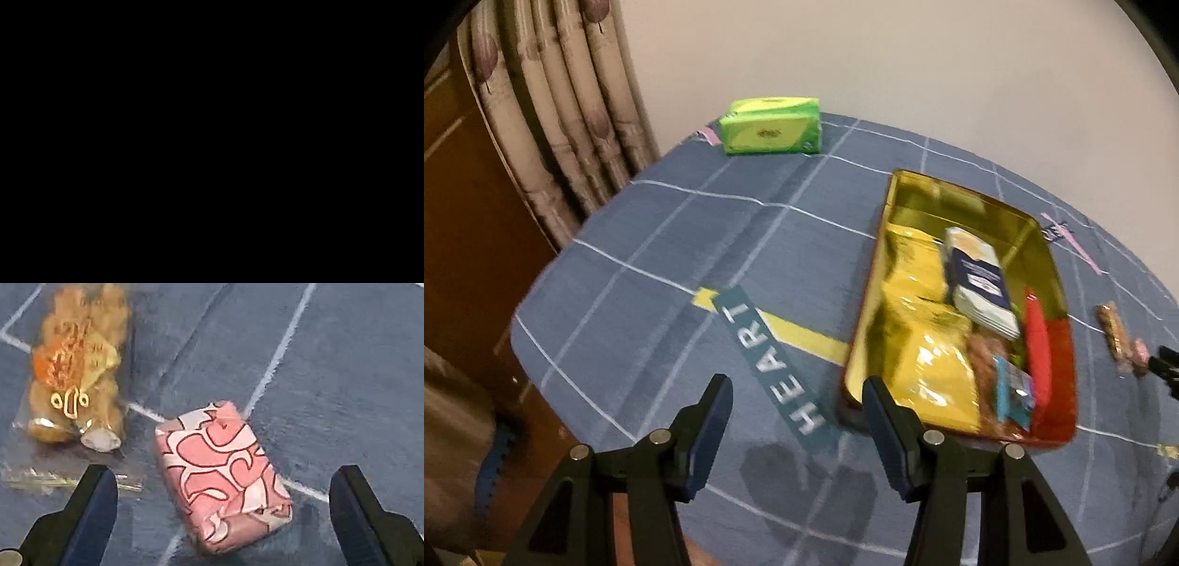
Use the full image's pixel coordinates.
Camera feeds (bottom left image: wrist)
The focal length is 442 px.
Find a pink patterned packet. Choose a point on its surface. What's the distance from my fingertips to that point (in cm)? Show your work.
Where the fingertips would meet: pixel (225, 482), depth ≈ 12.9 cm
Pink patterned packet: pixel (221, 479), depth ≈ 13.7 cm
Ahead = object depth - fingertip depth = 13.7 - 12.9 = 0.8 cm
Right of the fingertips ≈ -0.1 cm
Down from the fingertips ≈ 0.1 cm
Straight-line distance = √(ahead² + right² + down²) = √(0.8² + (-0.1)² + 0.1²) = 0.8 cm
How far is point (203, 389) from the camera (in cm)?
18.2
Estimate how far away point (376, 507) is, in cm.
9.1
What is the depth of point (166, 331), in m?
0.197
